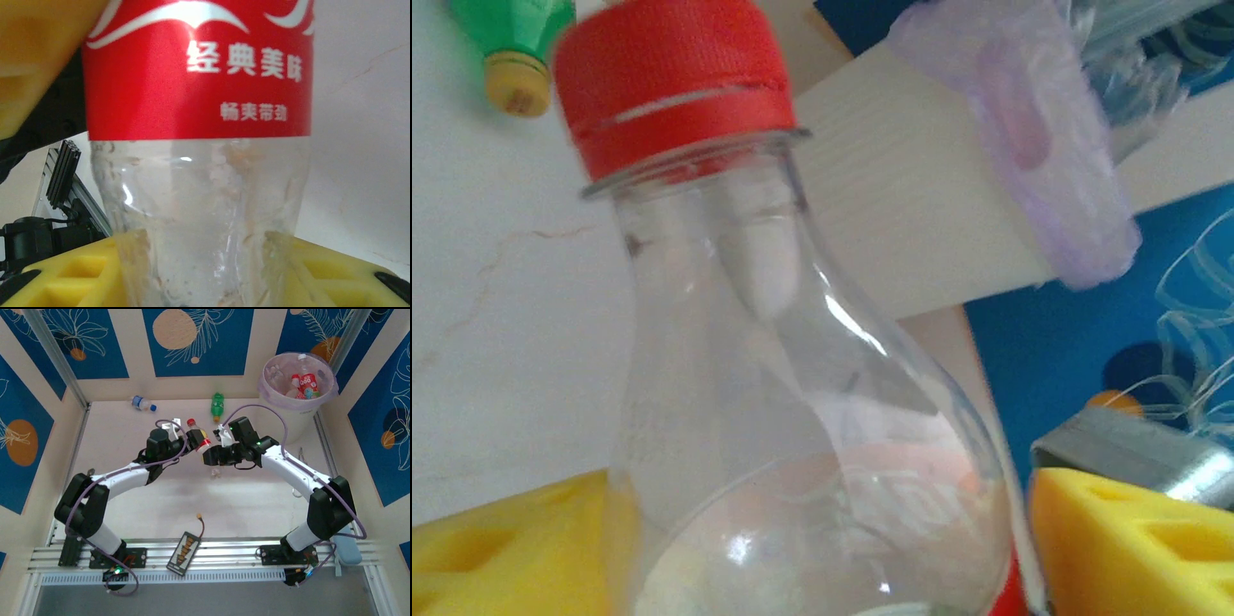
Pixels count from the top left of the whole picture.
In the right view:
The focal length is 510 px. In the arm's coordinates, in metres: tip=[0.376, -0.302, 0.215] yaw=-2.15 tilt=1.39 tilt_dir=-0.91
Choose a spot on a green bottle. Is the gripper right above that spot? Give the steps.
Green bottle: at (507, 39)
Going straight down, the gripper lands at: (831, 495)
Offset right in the picture: about -0.082 m
Offset up in the picture: about 0.243 m
Picture right, in the arm's axes = (cos(yaw), sin(yaw)) = (cos(-2.15), sin(-2.15)) = (-0.547, -0.837)
Picture up, in the arm's axes = (-sin(yaw), cos(yaw)) = (0.837, -0.547)
Move = offset right * picture right + offset up * picture up = -0.082 * (-0.547, -0.837) + 0.243 * (0.837, -0.547) = (0.248, -0.064) m
Target = tip + move = (0.376, -0.302) + (0.248, -0.064) = (0.624, -0.366) m
Distance to move = sqrt(0.248^2 + (-0.064)^2) = 0.256 m
Lined up (within 0.02 m)? 0.256 >= 0.02, so no
